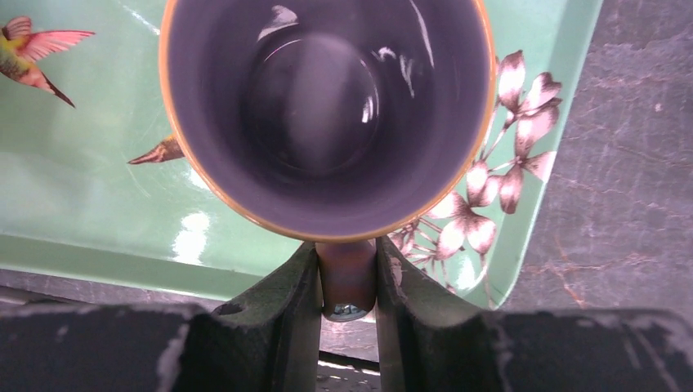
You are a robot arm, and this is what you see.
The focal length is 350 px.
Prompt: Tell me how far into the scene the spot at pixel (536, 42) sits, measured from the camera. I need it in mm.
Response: 215 millimetres

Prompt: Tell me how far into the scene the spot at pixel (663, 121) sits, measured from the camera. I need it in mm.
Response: 242 millimetres

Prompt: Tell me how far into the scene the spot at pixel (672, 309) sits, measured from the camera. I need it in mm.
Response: 272 millimetres

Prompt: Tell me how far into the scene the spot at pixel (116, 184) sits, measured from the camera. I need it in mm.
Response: 193 millimetres

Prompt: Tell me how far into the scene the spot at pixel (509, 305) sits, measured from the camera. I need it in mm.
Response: 250 millimetres

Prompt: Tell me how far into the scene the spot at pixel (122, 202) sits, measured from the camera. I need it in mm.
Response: 195 millimetres

